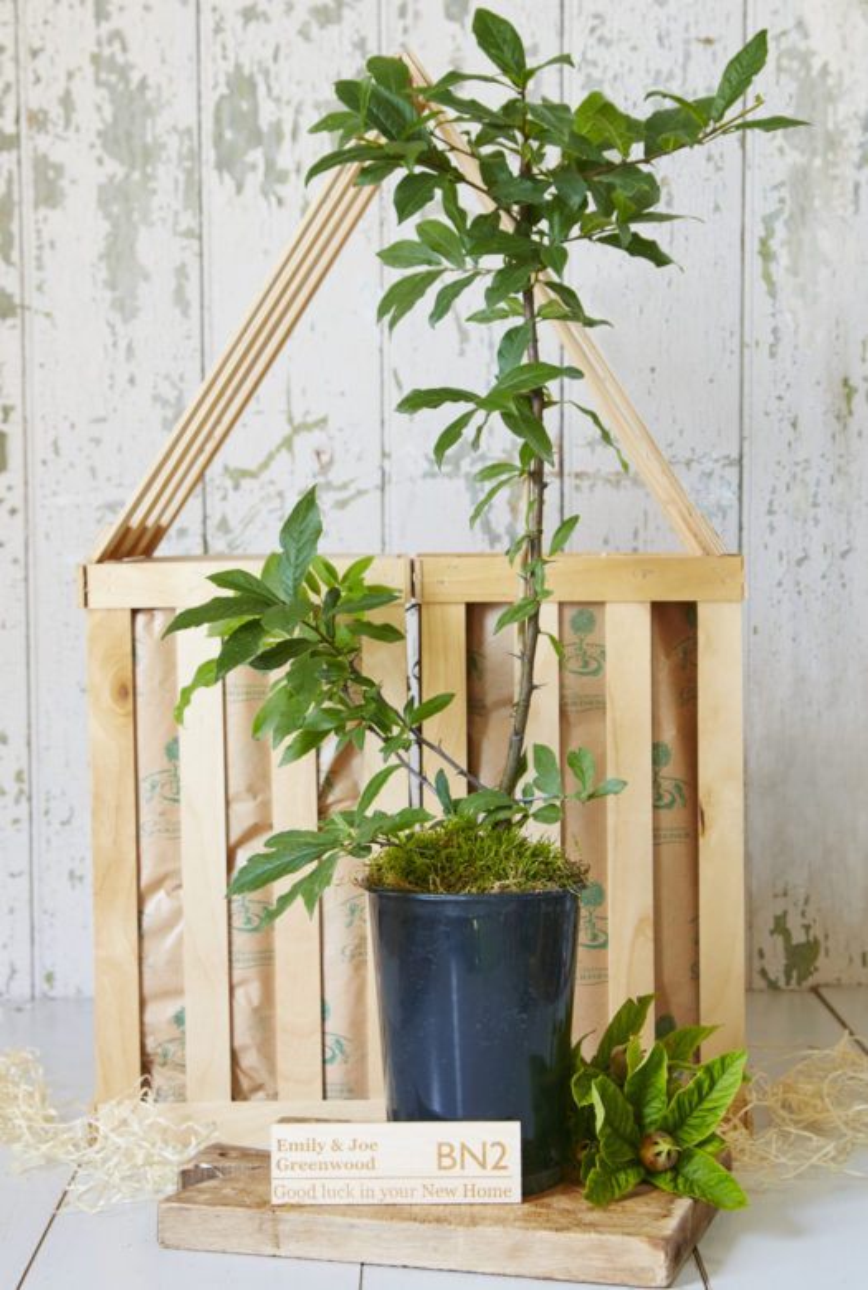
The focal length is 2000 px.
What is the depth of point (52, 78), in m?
2.23
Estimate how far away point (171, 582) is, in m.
1.75
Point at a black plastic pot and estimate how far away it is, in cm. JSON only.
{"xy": [478, 1012], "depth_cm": 153.7}
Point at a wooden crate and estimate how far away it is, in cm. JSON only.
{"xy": [443, 664], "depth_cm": 175.7}
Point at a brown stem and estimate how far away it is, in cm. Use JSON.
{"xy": [529, 578], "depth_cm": 160.4}
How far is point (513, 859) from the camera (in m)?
1.57
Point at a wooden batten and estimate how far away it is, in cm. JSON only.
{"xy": [114, 850], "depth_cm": 176.6}
